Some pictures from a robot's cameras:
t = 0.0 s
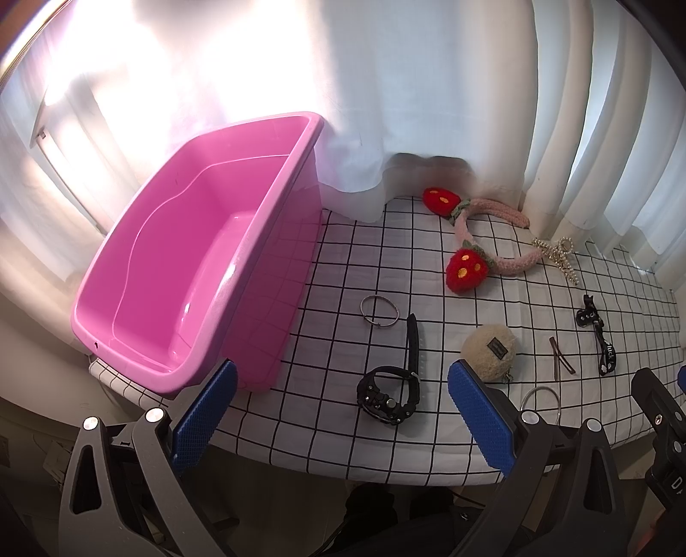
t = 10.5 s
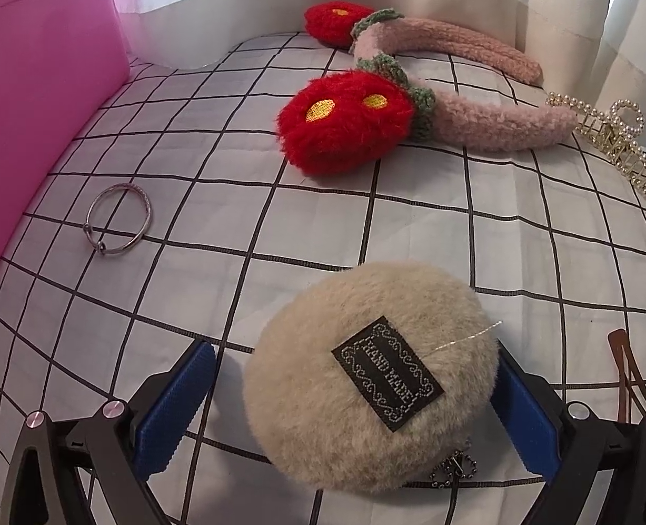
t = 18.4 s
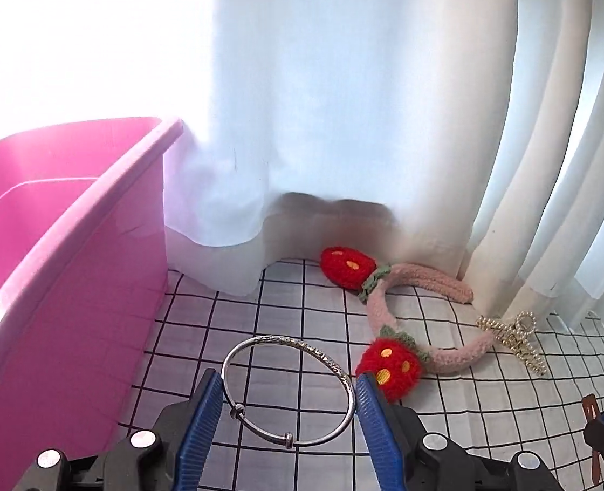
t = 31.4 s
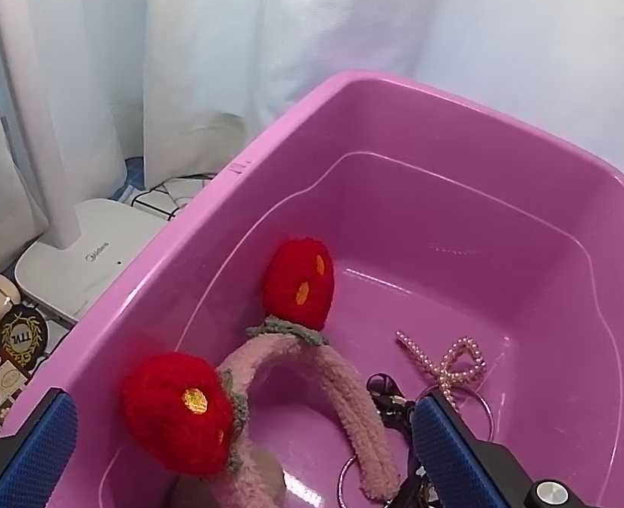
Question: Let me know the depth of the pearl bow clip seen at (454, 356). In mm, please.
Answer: 364 mm.

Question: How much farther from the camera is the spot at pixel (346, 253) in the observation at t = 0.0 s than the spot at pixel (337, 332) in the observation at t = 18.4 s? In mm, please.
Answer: 71 mm.

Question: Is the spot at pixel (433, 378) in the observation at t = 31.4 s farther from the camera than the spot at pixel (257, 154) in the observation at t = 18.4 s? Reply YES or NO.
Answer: YES.

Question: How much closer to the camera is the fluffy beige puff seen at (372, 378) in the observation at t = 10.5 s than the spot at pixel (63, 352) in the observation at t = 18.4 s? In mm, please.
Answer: 64 mm.

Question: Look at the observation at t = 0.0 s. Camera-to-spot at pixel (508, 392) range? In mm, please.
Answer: 268 mm.

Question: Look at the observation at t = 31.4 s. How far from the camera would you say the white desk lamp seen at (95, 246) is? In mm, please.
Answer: 401 mm.

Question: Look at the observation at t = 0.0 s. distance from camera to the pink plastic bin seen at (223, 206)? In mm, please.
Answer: 441 mm.

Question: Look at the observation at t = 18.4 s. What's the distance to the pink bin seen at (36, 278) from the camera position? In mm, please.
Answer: 97 mm.

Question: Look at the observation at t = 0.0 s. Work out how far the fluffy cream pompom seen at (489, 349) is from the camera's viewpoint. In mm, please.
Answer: 263 mm.

